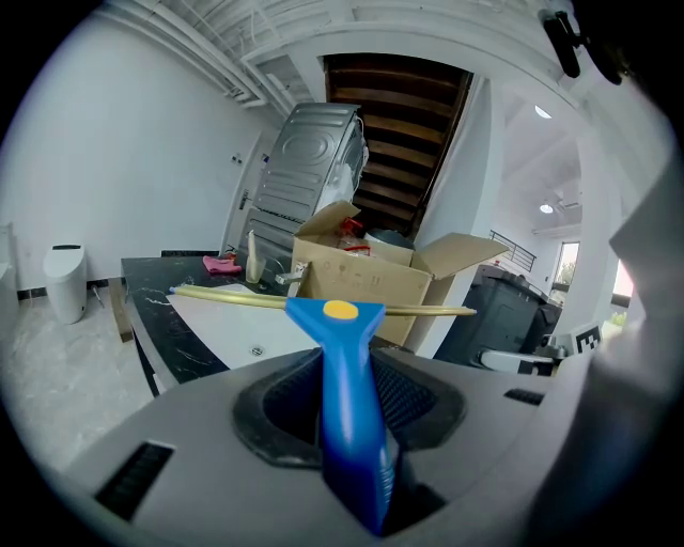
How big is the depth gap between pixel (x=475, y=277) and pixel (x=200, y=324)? Approximately 495 millimetres.
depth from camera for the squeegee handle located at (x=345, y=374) Approximately 90 millimetres.
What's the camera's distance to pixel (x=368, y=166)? Approximately 1773 millimetres.
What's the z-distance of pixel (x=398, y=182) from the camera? Approximately 1759 millimetres.
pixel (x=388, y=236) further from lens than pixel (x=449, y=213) Yes.
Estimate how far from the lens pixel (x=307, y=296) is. Approximately 636 millimetres.
